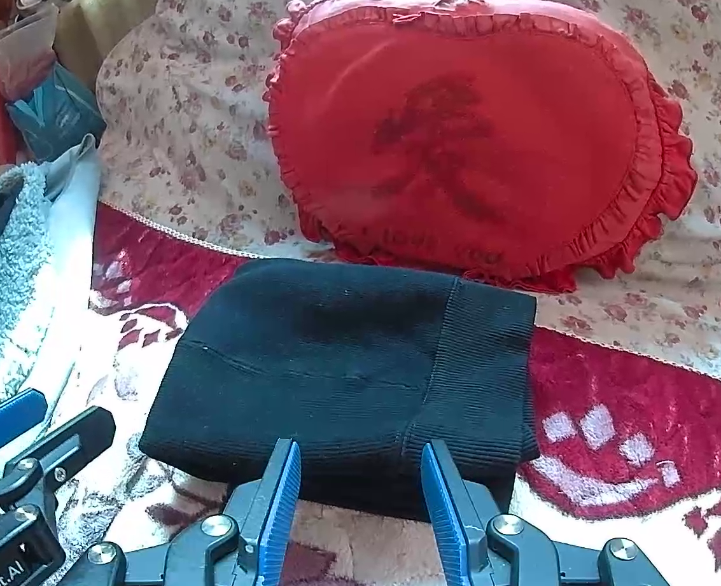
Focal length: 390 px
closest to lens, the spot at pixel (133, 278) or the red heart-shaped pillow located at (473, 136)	the red heart-shaped pillow located at (473, 136)
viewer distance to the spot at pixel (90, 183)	48.6 cm
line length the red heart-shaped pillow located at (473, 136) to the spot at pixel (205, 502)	33.1 cm
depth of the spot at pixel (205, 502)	20.0 cm
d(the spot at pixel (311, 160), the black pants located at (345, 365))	23.4 cm
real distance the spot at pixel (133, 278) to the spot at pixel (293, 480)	42.8 cm
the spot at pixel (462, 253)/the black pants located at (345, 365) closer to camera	the black pants located at (345, 365)
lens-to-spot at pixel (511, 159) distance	29.4 cm
